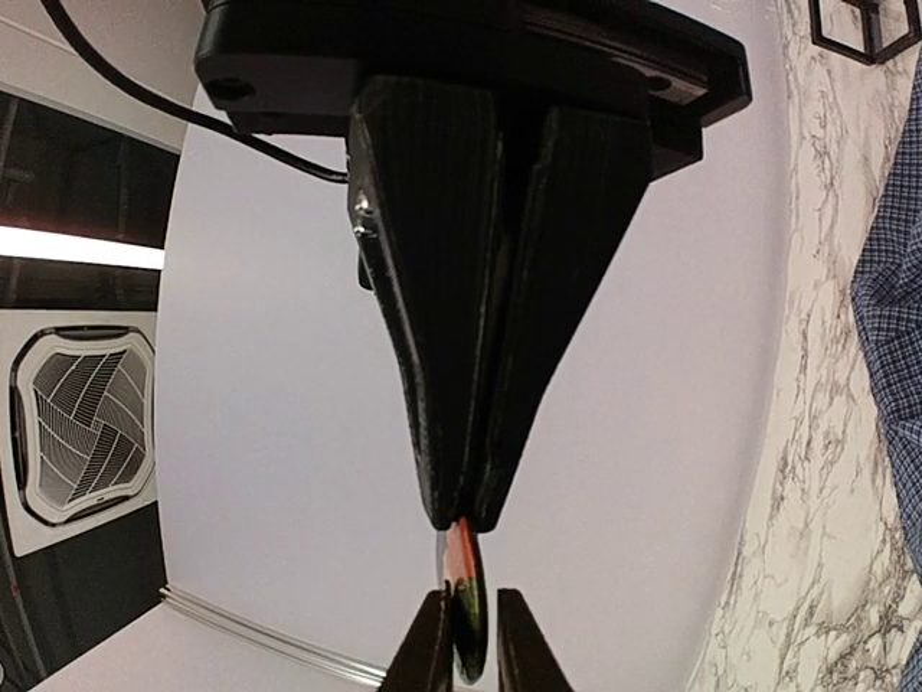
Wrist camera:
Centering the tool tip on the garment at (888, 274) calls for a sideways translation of thirty-two centimetres right.
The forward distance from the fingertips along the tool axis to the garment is twenty-one centimetres.
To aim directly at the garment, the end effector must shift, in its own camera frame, up.
